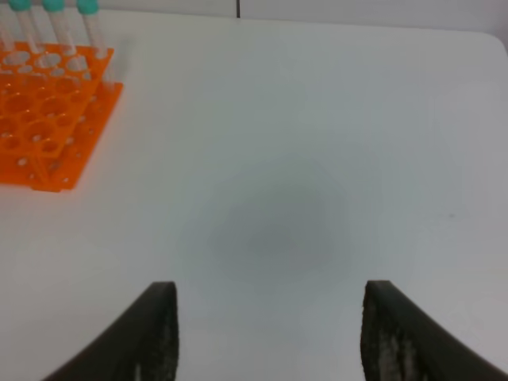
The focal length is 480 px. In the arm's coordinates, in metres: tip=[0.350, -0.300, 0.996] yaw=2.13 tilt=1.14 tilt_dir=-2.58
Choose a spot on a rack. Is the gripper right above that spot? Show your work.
Rack: pixel (48, 119)
Where the gripper would land: below the picture
Gap right in the picture ≈ -0.182 m
Gap up in the picture ≈ 0.293 m
Picture right, in the arm's axes = (cos(yaw), sin(yaw)) = (cos(2.13), sin(2.13)) = (-0.531, 0.848)
Picture up, in the arm's axes = (-sin(yaw), cos(yaw)) = (-0.848, -0.531)
Move = gap right × picture right + gap up × picture up = -0.182 × (-0.531, 0.848) + 0.293 × (-0.848, -0.531) = (-0.152, -0.310) m
New position = tip + move = (0.350, -0.300) + (-0.152, -0.310) = (0.198, -0.610) m
Length of the move = √((-0.152)² + (-0.310)²) = 0.345 m
Lined up (within 0.02 m)? 0.345 ≥ 0.02, so no
